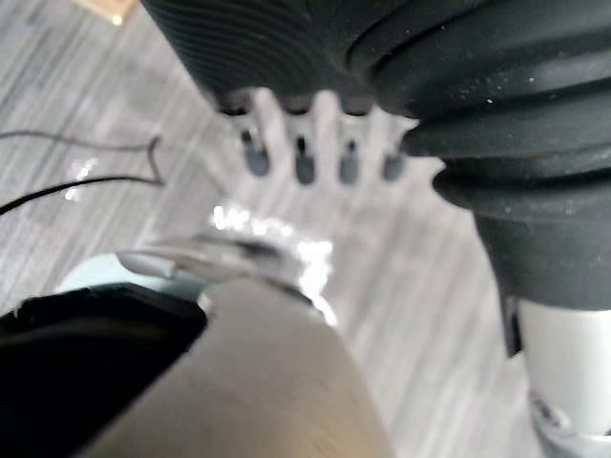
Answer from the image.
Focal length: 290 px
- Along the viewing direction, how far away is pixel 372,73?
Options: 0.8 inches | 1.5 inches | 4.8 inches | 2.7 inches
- 2.7 inches
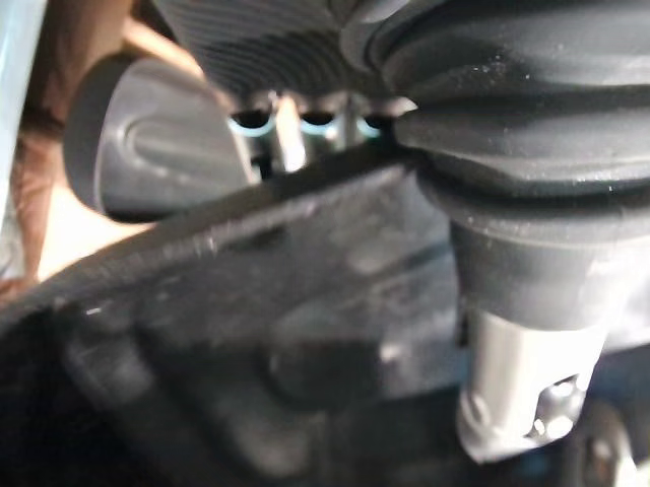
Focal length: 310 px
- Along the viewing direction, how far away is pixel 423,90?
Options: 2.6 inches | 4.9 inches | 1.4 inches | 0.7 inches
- 2.6 inches
